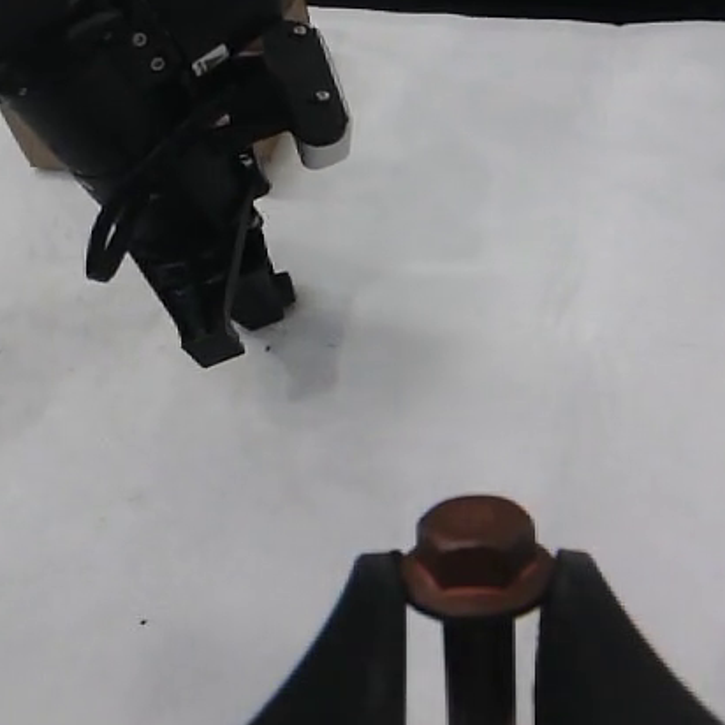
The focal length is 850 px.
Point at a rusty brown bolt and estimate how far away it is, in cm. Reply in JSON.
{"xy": [477, 563], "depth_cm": 10.5}
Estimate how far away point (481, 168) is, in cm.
54.9
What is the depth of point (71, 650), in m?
0.370
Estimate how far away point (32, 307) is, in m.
0.489
